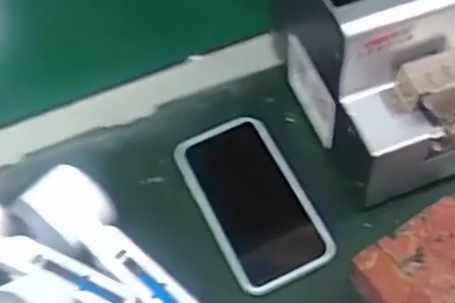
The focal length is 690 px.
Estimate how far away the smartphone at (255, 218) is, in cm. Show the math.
Opposite edges: (215, 127), (295, 280)
Physical span across the view ~ 13.5 cm
Span in pixels = sqrt((295 - 215)**2 + (280 - 127)**2) = 173 px
Depth = focal length * physical span / span in pixels = 690 * 13.5 / 173 = 53.8 cm
